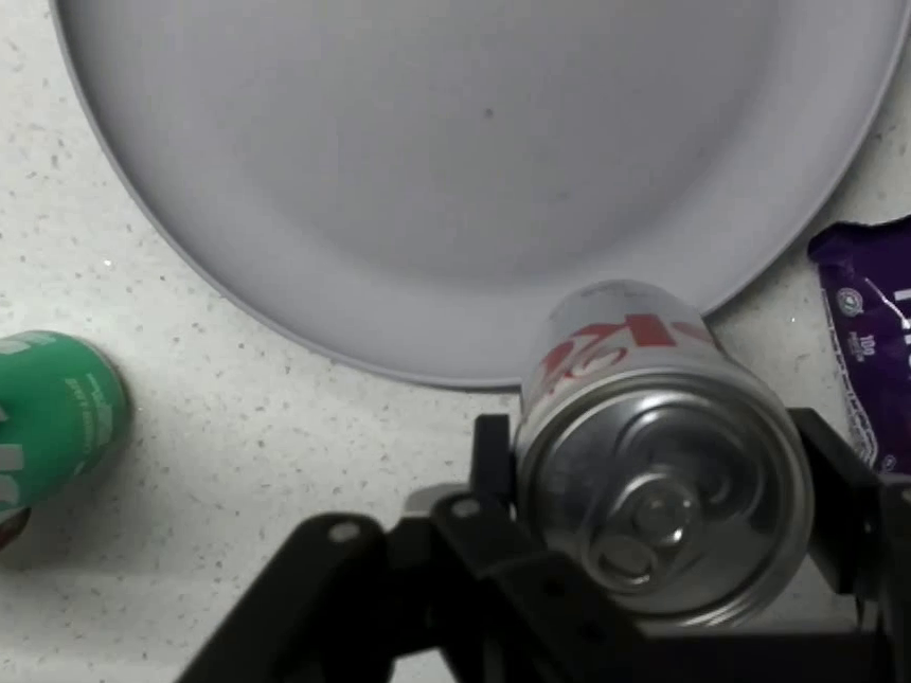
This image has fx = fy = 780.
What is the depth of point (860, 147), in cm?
24.8
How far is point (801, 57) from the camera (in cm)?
24.0
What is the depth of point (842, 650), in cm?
9.5
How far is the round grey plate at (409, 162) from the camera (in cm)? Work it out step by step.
Real span ≈ 22.4 cm
Edge pixels: (134, 193), (829, 193)
Span in pixels = 829 − 134 = 695 px
Depth = focal length × real span ÷ span in pixels = 780 × 22.4 ÷ 695 = 25.1 cm
